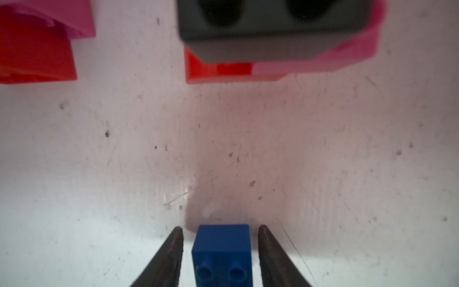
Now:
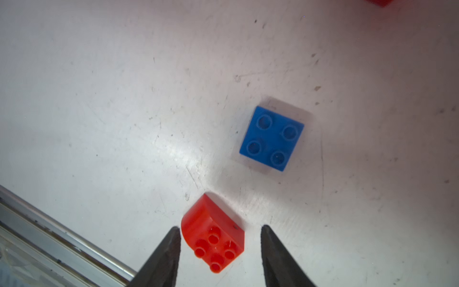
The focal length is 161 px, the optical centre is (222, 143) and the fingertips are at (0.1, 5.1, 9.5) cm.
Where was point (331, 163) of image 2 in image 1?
[307, 249]
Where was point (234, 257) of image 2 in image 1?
out of view
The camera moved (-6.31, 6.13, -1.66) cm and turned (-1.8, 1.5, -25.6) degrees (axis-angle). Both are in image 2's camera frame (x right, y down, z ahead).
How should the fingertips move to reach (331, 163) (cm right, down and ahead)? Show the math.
Match in image 1: (307, 249)
Lens distortion: small
With the camera's turn undone = (307, 249) rotated by (1.8, -1.5, 25.6) degrees = (249, 265)
Disparity in y = 265 - 163 = 102 px
Pixels from centre = 265 - 143 = 122 px
Depth = (focal length * move down - pixels from centre * move ahead) / disparity = (161 * 6.13 - 122 * (-1.66)) / 102 = (986.93 - (-202.52)) / 102 = 1189.45 / 102 = 11.7 cm
Right of the camera = (x - centre x) * depth / focal length = (331 - 222) * 11.7 / 161 = 7.9 cm
Down from the camera = (y - centre y) * depth / focal length = (163 - 143) * 11.7 / 161 = 1.5 cm
Offset = (right, down, depth) - fingertips = (7.9, 1.5, 11.7) - (0.1, 5.1, 9.5) = (7.8, -3.6, 2.2) cm
If I closed now, would that point be between the fingertips? no
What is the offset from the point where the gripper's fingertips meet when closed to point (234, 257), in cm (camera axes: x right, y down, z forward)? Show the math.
Match in image 1: out of view, so can't triangulate
Depth by eye: about 12.2 cm
Right of the camera: about 0.9 cm
Down from the camera: about 8.1 cm
Offset = (right, down, depth) - fingertips = (0.9, 8.1, 12.2) - (0.1, 5.1, 9.5) = (0.8, 3.0, 2.7) cm
If I closed now, would that point be between the fingertips? no
